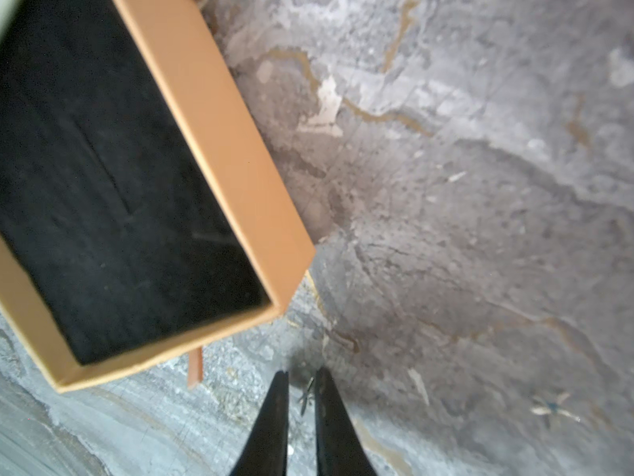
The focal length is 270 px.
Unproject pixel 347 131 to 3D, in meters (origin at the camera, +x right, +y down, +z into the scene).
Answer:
(0.008, -0.027, 0.071)

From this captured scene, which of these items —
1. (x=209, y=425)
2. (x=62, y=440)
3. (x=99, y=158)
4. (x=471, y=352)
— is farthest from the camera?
(x=62, y=440)

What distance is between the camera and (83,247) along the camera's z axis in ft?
0.233

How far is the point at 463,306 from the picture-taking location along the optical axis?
3.05 inches

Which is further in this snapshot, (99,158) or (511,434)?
(511,434)

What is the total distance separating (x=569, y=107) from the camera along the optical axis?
6.0 cm

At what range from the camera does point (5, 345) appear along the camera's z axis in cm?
14.8

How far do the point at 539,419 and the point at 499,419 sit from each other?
0.033 ft

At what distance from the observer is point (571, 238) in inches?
2.62

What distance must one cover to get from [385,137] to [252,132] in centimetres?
3.5

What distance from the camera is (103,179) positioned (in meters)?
0.062

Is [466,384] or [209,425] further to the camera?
[209,425]

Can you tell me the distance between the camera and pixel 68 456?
0.169m

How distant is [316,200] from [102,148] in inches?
2.12

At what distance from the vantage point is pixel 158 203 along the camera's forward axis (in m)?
0.060

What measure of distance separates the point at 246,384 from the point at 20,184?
96 mm

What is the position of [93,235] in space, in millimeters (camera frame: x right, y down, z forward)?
(-60, -1, 69)
